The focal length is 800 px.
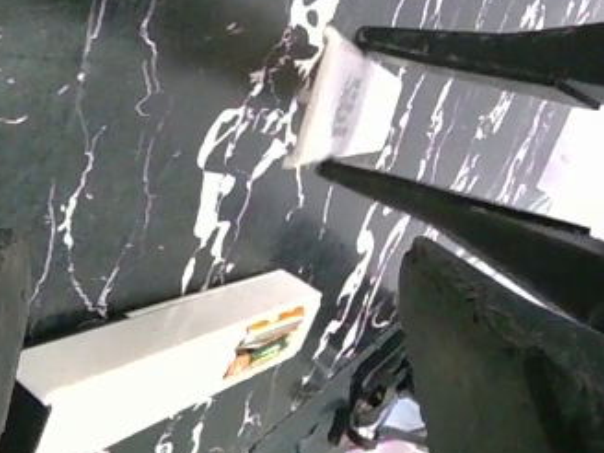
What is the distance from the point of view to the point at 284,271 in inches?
13.22

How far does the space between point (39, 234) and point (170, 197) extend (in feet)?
0.163

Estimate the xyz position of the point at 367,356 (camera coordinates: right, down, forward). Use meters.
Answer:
(0.041, 0.084, 0.544)

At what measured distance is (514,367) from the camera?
0.313 feet

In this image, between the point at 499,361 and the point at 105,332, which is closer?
the point at 499,361

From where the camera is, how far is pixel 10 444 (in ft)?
0.638

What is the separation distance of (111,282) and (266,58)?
80mm

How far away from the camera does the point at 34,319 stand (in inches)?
8.10

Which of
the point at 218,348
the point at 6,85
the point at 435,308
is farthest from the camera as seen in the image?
the point at 218,348

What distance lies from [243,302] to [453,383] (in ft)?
0.554

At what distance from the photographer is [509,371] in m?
0.097

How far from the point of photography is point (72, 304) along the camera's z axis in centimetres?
21.7

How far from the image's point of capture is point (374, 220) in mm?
404

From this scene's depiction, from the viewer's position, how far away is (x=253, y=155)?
26.2cm

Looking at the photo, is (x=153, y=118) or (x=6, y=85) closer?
(x=6, y=85)

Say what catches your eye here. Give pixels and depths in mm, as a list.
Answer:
- copper-orange batteries (267, 339): 293 mm
- bar (148, 371): 225 mm

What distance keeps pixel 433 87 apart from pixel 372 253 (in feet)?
0.312

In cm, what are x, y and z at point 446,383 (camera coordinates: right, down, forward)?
(2.1, 2.3, 12.3)
